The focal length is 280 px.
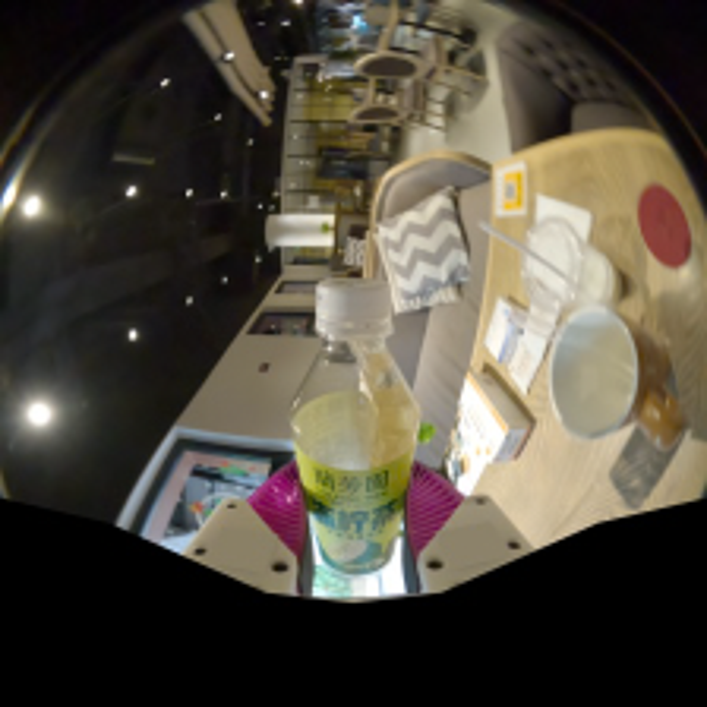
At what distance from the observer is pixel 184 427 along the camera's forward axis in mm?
1964

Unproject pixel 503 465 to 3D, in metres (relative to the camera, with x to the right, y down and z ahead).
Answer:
(0.255, 0.195, 0.395)

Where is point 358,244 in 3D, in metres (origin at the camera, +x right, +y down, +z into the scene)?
(0.042, -1.530, 3.729)

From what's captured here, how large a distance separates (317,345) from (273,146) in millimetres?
4519

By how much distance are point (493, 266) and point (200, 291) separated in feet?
12.05

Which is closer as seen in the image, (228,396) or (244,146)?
(228,396)

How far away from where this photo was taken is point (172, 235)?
2.41 metres

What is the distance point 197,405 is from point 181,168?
275.3 cm

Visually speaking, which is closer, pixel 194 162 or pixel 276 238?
pixel 194 162

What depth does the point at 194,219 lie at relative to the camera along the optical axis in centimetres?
279.1

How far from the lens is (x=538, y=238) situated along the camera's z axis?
203mm

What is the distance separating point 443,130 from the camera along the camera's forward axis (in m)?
2.16

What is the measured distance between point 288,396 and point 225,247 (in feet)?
9.32

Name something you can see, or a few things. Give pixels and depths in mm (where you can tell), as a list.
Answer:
- grey-and-white zigzag-patterned box [424,244]: 1054 mm
- light countertop [553,475]: 266 mm
- clear plastic bottle [351,443]
- white cup [594,367]

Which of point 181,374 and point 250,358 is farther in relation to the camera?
point 250,358

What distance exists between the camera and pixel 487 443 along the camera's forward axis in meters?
0.38

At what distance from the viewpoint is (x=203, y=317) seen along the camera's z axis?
3329 millimetres

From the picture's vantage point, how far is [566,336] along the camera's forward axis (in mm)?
161
